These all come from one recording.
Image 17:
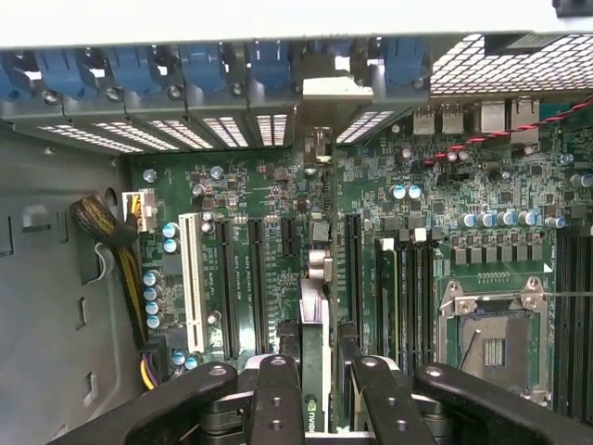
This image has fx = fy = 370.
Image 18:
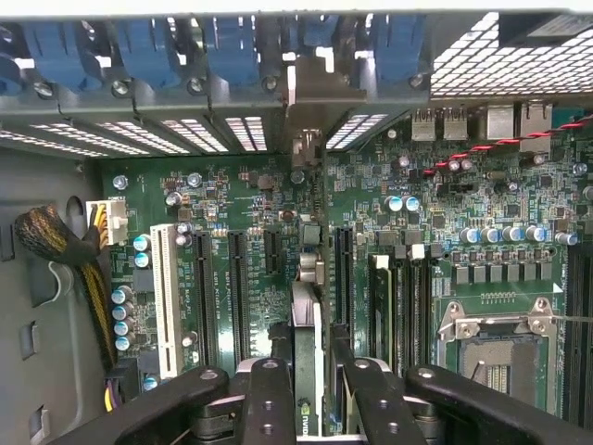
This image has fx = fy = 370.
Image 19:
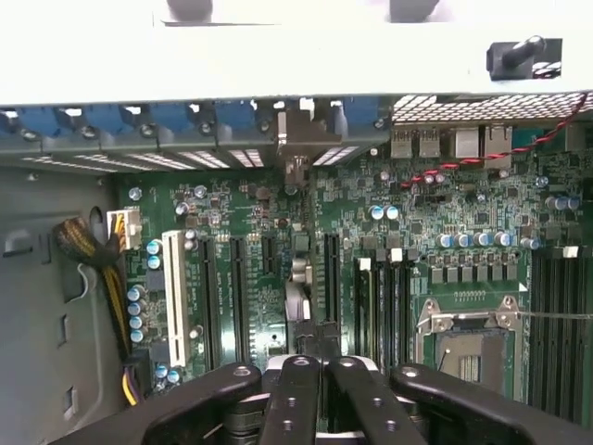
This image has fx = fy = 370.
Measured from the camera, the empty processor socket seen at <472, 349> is 251 mm away.
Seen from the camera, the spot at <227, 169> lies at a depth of 237 mm.
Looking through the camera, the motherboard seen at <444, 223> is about 245 mm away.
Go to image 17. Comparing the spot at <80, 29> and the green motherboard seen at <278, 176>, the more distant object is the green motherboard seen at <278, 176>.
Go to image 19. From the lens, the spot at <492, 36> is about 90 mm away.
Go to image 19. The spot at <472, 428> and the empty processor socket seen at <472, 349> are 187 mm apart.
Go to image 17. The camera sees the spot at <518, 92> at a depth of 195 mm.
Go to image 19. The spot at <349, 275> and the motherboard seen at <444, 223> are 73 mm apart.
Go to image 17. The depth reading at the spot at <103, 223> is 164 mm.
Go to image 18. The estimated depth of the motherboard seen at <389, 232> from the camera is 212 mm.
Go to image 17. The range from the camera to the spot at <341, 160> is 233 mm.
